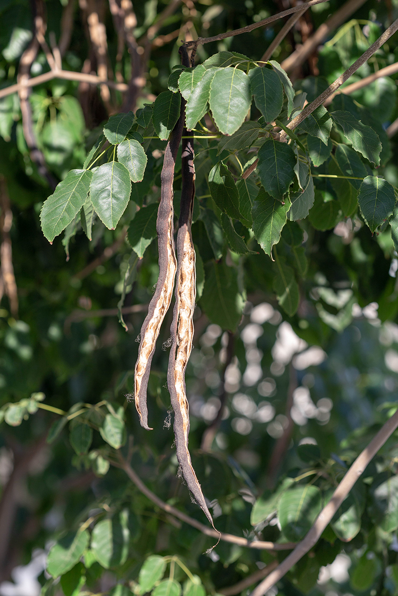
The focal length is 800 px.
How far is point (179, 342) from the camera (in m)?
0.680
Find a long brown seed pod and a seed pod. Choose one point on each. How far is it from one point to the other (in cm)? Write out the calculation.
Long brown seed pod: at (185, 323), depth ≈ 68.3 cm
Seed pod: at (163, 279), depth ≈ 67.7 cm
Offset in the image plane ≈ 4.2 cm
Depth offset = 68.3 − 67.7 = 0.6 cm
Distance = √(offset in the image plane² + depth offset²) = √(4.2² + 0.6²) = 4.2 cm
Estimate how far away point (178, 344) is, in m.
0.680
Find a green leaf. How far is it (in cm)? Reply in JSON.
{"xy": [65, 202], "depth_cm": 73.5}
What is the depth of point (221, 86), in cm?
69.7
